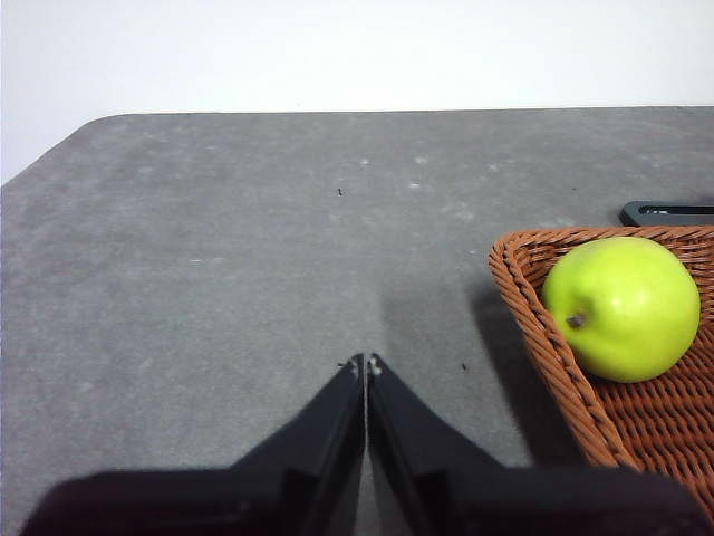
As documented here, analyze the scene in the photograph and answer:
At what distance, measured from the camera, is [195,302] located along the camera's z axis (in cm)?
35.1

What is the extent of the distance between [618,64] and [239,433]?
2.422ft

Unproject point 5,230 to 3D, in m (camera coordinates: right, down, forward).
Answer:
(-0.310, -0.033, 0.438)

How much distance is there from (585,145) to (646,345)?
45.4cm

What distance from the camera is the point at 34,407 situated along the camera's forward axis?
27.2 cm

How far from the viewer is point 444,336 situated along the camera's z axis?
1.055ft

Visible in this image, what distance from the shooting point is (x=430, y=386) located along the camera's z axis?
285 millimetres

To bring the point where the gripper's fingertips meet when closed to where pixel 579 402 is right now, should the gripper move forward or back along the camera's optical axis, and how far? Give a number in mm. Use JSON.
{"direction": "forward", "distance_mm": 64}

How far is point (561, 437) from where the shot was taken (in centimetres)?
25.7

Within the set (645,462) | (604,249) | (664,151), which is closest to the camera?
(645,462)

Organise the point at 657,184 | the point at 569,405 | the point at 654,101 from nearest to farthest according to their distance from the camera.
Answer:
the point at 569,405 → the point at 657,184 → the point at 654,101

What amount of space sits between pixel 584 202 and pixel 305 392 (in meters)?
0.344

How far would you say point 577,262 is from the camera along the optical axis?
0.255m

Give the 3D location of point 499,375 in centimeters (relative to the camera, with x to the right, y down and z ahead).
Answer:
(7.7, 6.2, 29.3)

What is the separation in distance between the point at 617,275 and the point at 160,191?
426 mm

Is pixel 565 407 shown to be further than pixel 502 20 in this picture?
No

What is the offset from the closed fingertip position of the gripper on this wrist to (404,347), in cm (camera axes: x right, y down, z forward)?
(2.4, 2.2, 18.0)

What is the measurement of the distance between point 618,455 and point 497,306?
0.173 metres

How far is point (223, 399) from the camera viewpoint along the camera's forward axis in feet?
0.908

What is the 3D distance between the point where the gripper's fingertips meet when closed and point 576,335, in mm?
151

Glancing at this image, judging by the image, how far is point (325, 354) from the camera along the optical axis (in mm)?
307

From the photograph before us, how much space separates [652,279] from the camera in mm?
235

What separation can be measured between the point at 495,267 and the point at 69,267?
31.6 cm

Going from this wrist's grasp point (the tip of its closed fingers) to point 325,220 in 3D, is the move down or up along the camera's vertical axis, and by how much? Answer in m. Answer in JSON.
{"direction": "up", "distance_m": 0.070}

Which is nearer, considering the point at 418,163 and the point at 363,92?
the point at 418,163

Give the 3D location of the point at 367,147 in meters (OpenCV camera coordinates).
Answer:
(0.003, -0.147, 0.615)

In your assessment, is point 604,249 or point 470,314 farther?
point 470,314
